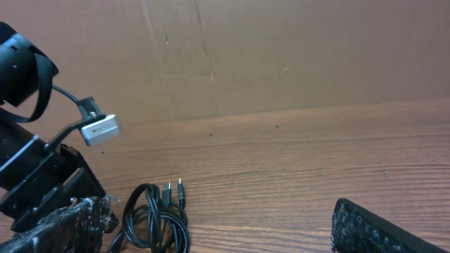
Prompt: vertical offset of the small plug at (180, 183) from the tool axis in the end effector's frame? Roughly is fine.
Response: Down by 18 centimeters.

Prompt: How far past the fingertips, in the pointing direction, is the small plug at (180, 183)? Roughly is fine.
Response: Around 24 centimeters.

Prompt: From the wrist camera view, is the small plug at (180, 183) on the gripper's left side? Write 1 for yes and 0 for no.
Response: 1

